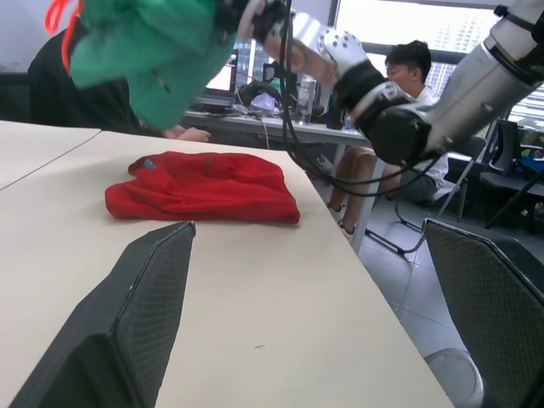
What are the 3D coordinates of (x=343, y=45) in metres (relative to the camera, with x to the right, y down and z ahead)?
(0.090, -0.187, 0.396)

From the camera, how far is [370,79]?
1.275 feet

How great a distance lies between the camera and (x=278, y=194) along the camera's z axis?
0.407 m

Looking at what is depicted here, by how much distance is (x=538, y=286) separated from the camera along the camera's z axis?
0.061 metres

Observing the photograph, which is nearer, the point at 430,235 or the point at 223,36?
the point at 430,235

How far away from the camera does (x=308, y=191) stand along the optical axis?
559 mm

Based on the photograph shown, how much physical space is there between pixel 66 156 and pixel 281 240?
404 millimetres

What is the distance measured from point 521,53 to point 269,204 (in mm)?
282

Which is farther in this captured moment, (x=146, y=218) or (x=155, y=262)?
(x=146, y=218)

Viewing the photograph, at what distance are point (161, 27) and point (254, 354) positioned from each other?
0.311 meters

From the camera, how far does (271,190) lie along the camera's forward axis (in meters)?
0.413

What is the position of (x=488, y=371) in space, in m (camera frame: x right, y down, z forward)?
(0.048, 0.036, 0.071)

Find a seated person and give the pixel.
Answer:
(410,75)

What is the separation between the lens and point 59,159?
538mm

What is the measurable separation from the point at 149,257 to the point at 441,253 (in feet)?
0.253

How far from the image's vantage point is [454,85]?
349 mm

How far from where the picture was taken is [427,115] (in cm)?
36.6

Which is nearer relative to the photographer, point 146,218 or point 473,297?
point 473,297
